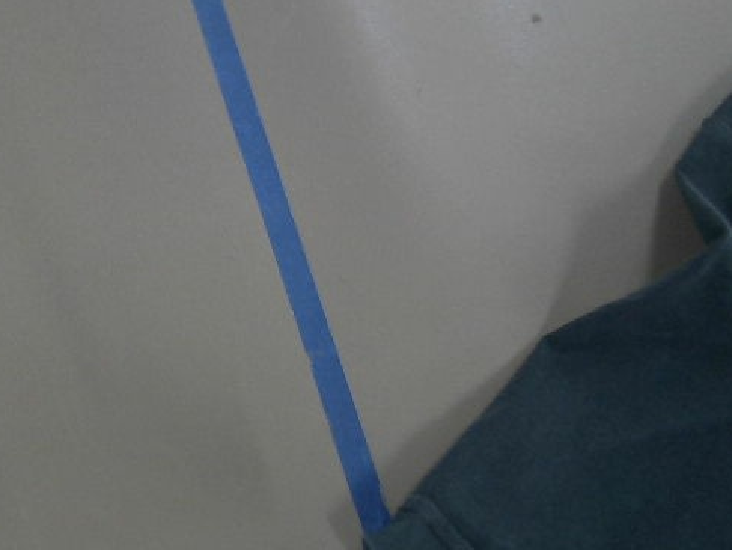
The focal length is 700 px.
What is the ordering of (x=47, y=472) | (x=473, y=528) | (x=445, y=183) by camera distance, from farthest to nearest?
(x=445, y=183) > (x=473, y=528) > (x=47, y=472)

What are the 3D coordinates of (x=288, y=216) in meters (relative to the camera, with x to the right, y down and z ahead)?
(-0.026, -0.020, 0.234)

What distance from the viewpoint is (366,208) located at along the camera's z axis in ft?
0.789

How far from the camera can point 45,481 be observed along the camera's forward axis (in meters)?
0.206

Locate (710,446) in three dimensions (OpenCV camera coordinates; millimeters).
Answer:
(122, 61, 249)

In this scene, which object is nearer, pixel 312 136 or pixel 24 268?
pixel 24 268

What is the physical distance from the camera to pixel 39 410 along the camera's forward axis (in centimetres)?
20.9

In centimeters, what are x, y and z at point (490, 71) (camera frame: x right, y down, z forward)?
(4.6, -7.6, 26.0)

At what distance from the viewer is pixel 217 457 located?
0.711 ft

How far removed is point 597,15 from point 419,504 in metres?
0.197

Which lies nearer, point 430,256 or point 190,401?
point 190,401

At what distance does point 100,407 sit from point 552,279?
157mm

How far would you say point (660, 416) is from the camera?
24.7 centimetres

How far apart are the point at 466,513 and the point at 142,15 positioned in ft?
0.646

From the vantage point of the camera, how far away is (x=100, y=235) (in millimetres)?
221

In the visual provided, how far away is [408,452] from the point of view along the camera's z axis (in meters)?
0.230

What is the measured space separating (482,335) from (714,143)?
12.2 cm

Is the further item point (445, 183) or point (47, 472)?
point (445, 183)

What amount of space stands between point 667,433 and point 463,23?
0.166m

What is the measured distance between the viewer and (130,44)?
0.233 metres

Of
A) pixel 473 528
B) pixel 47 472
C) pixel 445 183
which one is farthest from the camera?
pixel 445 183

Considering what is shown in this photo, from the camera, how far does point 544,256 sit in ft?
0.828

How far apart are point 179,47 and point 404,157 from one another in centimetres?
8.5
